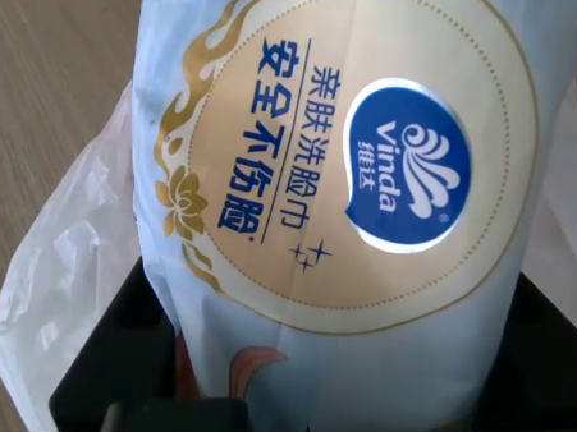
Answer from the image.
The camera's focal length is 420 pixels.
The camera is separated from the point at column 392, row 12 by 6 cm.
The pack at column 339, row 207 lies at roughly 7 cm from the camera.
Of the bag at column 71, row 309 and the point at column 398, row 26, the one farther from the camera is the bag at column 71, row 309.
By my estimate, the point at column 37, row 335 is 17 cm from the camera.
A straight line from the pack at column 339, row 207 to the bag at column 71, row 309 would be 15 cm long.
The camera is separated from the point at column 128, row 51 by 38 cm.
